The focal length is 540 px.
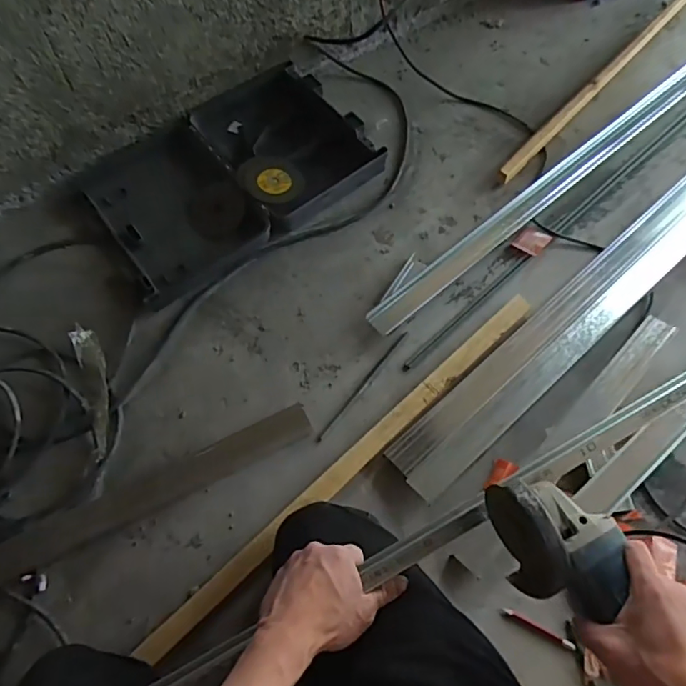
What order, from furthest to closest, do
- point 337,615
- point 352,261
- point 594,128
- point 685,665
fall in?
1. point 594,128
2. point 352,261
3. point 337,615
4. point 685,665

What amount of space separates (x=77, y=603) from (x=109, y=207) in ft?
2.128

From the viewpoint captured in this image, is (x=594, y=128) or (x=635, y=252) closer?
(x=635, y=252)

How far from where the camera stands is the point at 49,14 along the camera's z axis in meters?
0.778

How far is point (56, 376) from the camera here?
0.831 meters

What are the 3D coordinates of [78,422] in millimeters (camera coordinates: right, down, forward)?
(-395, 119, 801)

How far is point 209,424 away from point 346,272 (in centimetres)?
33.5

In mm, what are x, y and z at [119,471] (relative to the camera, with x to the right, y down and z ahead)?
(-324, 187, 779)

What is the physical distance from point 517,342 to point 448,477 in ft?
0.815

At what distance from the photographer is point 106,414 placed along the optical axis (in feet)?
2.648

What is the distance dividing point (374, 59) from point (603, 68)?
18.14 inches

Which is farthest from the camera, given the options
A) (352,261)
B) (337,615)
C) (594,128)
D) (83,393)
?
(594,128)

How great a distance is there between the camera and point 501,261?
92.7 centimetres

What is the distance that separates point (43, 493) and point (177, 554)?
21.3cm

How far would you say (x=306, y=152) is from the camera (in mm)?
966

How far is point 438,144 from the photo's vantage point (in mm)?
1040

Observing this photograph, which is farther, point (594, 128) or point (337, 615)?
point (594, 128)

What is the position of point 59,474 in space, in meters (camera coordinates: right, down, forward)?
(-0.405, 0.189, 0.768)

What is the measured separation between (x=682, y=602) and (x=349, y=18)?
1.090 meters

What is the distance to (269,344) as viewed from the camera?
2.865 feet

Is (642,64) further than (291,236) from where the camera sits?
Yes

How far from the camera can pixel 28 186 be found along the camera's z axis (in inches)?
38.12

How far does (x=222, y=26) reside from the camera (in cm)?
92.8
